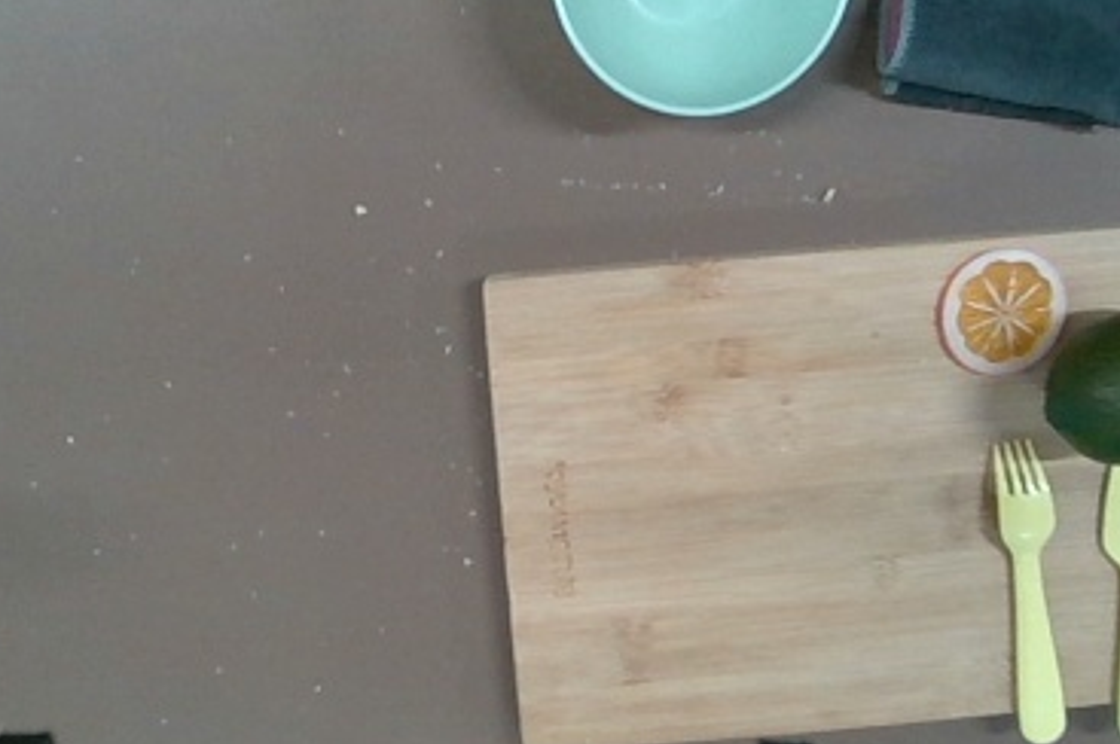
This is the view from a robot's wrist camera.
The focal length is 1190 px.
Question: Would swinging the camera right bring the wooden cutting board near x=743, y=443 closer to the middle of the image?
Answer: yes

Question: Should a person facing the camera turn left to look at the wooden cutting board near x=743, y=443?
Answer: yes

